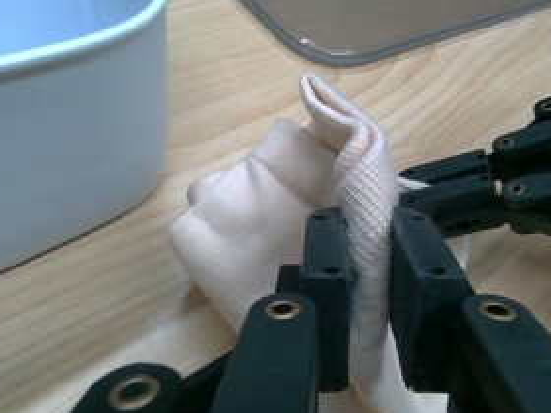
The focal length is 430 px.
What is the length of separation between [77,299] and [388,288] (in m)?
0.103

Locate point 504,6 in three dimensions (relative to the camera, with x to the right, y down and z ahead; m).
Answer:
(0.183, -0.160, 0.325)

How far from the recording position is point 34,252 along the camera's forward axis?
0.147 metres

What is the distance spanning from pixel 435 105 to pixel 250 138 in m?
0.114

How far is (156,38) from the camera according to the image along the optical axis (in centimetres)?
11.8

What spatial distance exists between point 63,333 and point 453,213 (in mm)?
136

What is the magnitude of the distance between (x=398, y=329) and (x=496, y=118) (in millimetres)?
205

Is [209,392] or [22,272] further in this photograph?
[22,272]

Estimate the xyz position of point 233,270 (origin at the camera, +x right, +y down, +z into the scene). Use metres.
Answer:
(-0.010, 0.016, 0.109)

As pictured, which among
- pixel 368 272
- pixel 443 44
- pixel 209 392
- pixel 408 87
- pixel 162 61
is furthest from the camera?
pixel 443 44

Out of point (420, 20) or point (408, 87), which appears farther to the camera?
point (420, 20)

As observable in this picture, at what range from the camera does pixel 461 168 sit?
15.6 centimetres

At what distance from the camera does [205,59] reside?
227 mm

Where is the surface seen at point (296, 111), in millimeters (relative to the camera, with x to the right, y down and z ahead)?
(11, -48, 217)

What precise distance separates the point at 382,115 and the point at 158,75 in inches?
5.24

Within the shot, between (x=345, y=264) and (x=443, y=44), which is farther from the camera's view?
(x=443, y=44)

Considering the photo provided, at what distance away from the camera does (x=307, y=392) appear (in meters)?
0.052

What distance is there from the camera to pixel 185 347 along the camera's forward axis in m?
0.141

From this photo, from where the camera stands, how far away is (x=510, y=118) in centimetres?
24.4

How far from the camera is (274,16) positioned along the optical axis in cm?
25.6

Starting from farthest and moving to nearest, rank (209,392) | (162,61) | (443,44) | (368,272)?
(443,44) > (162,61) > (368,272) > (209,392)

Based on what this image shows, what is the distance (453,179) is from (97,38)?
123 mm

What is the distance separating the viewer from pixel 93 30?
179mm
